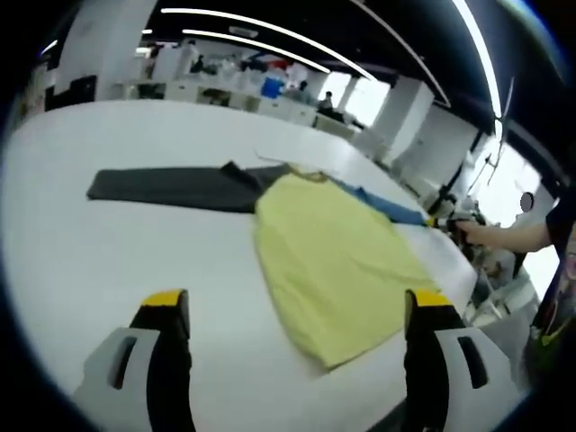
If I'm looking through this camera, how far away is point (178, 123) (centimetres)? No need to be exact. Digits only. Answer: 49
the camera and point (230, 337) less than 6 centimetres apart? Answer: No
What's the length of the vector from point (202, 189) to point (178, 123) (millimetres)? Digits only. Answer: 391
